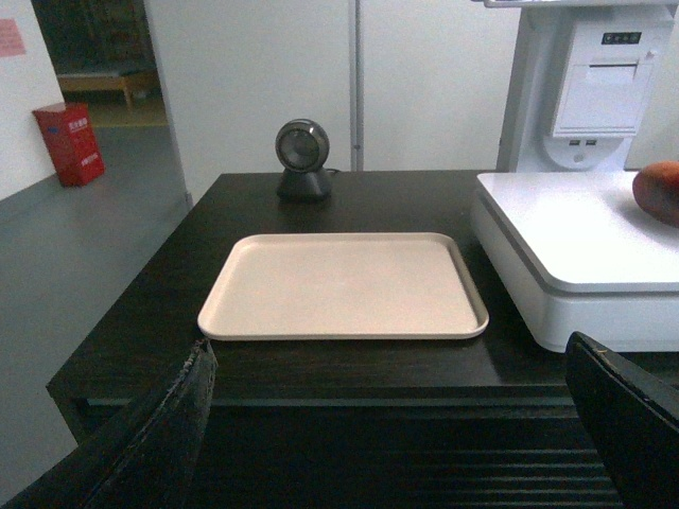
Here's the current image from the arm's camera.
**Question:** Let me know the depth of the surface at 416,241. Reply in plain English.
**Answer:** 598mm, roughly.

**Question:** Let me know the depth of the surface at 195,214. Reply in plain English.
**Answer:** 703mm, roughly.

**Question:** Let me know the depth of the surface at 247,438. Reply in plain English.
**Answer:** 392mm, roughly.

